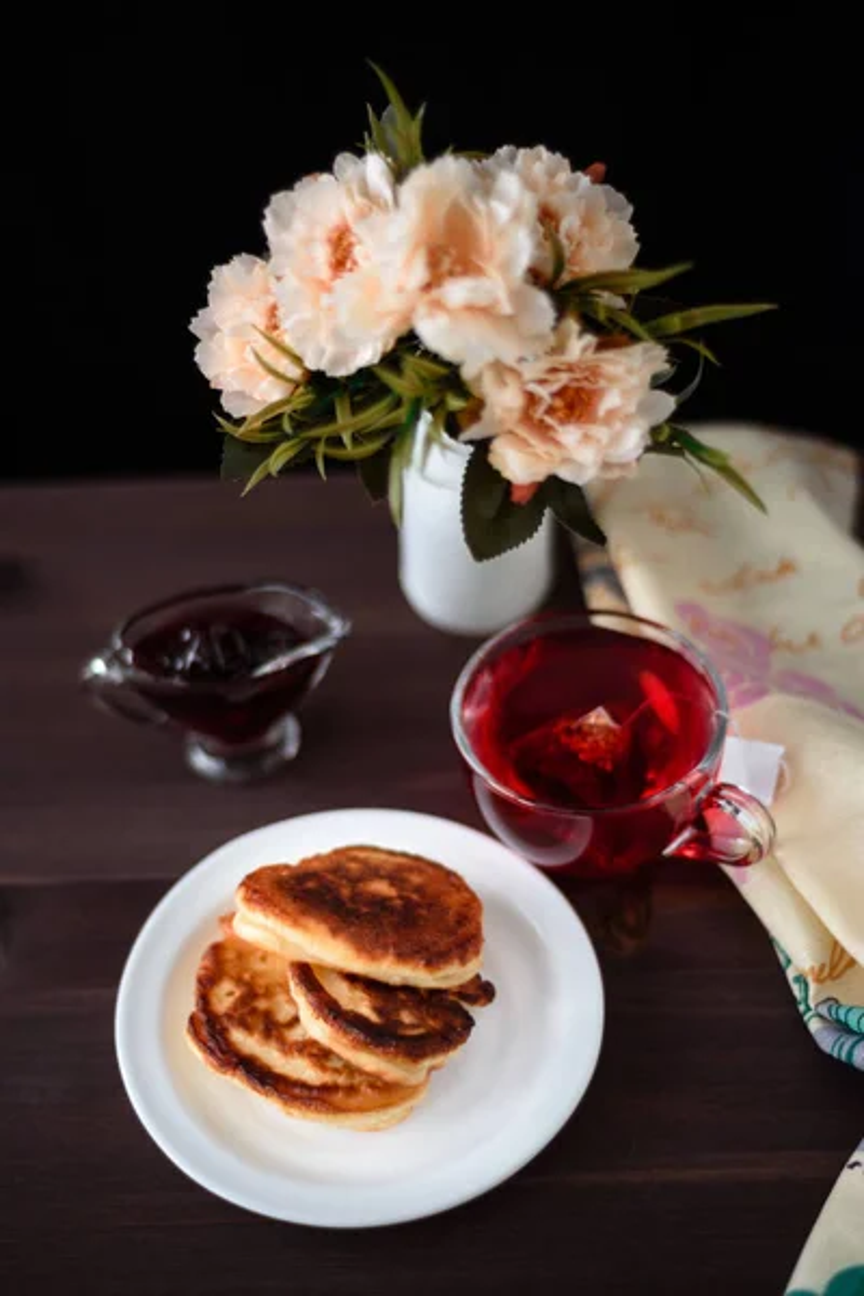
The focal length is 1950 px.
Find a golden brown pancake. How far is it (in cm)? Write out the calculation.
Position in the image: (368, 916)
Opposite edges: (238, 897), (482, 934)
Apparent span = √((482 − 238)² + (934 − 897)²) = 247 px
Real span ≈ 9.7 cm
Depth = focal length × real span ÷ apparent span = 1950 × 9.7 ÷ 247 = 76.6 cm
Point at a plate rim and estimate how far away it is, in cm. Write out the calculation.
Position in the image: (392, 1212)
Opposite edges: (115, 1044), (603, 1018)
Apparent span = √((603 − 115)² + (1044 − 1018)²) = 489 px
Real span ≈ 18.8 cm
Depth = focal length × real span ÷ apparent span = 1950 × 18.8 ÷ 489 = 75.0 cm
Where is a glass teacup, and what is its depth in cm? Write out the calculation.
Position in the image: (603, 748)
Opposite edges: (467, 664), (770, 847)
Apparent span = √((770 − 467)² + (847 − 664)²) = 354 px
Real span ≈ 15.2 cm
Depth = focal length × real span ÷ apparent span = 1950 × 15.2 ÷ 354 = 83.7 cm
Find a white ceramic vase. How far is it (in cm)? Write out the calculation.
Position in the image: (450, 558)
Opposite edges: (417, 430), (504, 625)
Apparent span = √((504 − 417)² + (625 − 430)²) = 214 px
Real span ≈ 10.3 cm
Depth = focal length × real span ÷ apparent span = 1950 × 10.3 ÷ 214 = 93.9 cm
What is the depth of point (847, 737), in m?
0.848
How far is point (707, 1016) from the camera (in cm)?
79.8
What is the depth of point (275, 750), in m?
0.914
